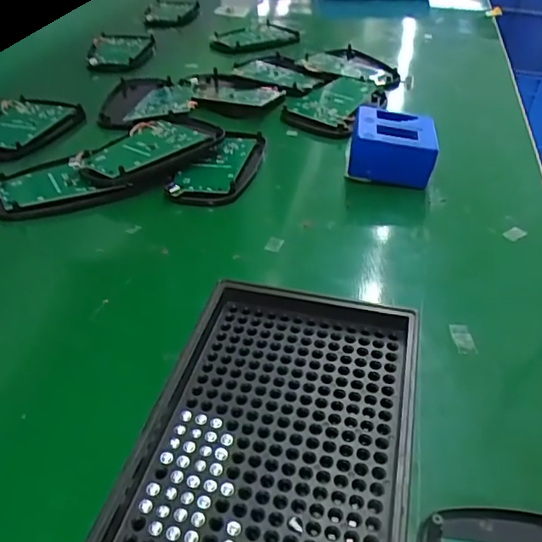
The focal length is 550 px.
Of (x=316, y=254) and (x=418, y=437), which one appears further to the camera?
(x=316, y=254)

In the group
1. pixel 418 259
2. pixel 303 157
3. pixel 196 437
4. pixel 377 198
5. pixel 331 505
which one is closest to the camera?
pixel 331 505

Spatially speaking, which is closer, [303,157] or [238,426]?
[238,426]

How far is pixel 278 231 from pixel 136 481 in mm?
174

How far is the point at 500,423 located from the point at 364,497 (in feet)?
0.241

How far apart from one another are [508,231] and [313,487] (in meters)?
0.208

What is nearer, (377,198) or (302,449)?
(302,449)

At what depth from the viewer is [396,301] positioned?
27.6 centimetres

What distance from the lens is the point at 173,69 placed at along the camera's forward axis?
1.767 ft

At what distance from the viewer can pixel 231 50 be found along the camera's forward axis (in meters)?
0.561

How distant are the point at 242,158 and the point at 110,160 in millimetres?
89

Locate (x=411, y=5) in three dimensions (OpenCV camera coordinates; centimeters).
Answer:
(18.9, -35.6, 73.3)

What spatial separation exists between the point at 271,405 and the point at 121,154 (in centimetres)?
22.6

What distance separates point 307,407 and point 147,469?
6.1 cm

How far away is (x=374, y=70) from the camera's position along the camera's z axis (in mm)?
506

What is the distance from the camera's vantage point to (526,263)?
0.299 metres

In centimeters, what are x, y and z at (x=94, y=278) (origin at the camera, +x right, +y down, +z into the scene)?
(-9.2, 0.4, 28.5)

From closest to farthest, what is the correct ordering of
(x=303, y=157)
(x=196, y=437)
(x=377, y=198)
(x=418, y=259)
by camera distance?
(x=196, y=437) < (x=418, y=259) < (x=377, y=198) < (x=303, y=157)

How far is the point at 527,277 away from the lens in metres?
0.290

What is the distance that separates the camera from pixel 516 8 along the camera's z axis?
4.708 ft

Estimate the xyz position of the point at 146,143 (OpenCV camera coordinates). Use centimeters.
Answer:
(-8.5, -8.7, 37.4)

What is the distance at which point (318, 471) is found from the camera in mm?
186

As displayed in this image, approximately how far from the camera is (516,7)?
4.692 feet
